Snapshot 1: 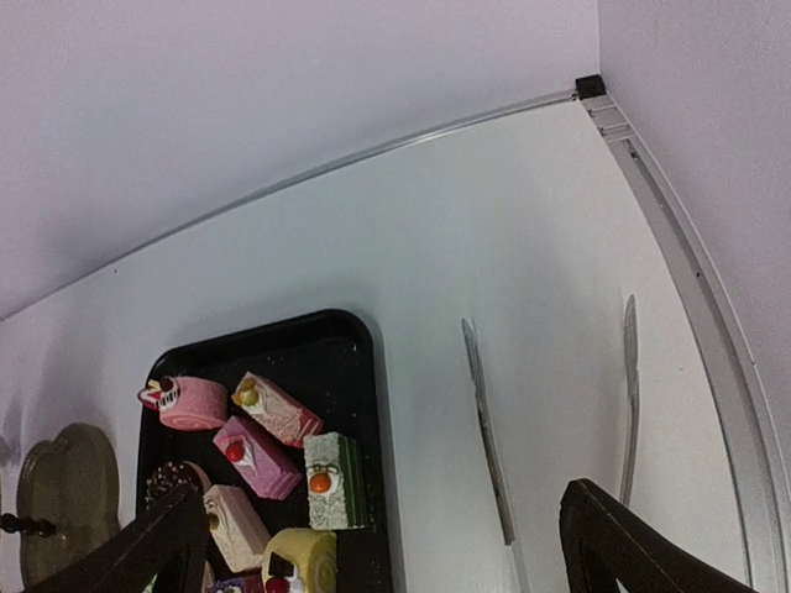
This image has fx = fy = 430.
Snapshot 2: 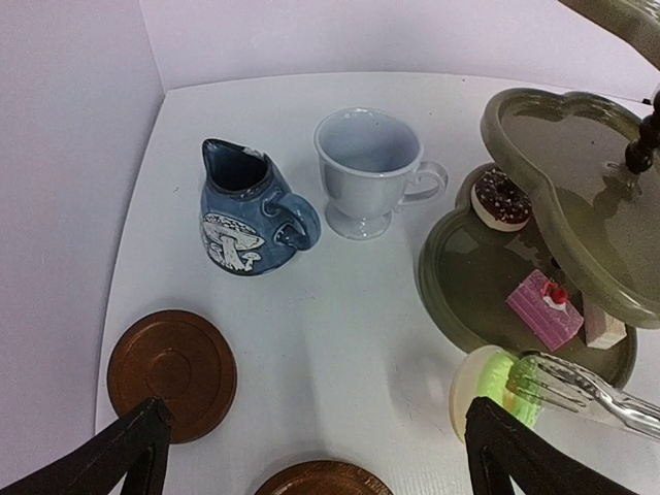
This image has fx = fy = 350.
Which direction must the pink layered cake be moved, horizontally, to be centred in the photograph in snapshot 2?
Left.
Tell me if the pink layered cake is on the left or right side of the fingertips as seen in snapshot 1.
Left.
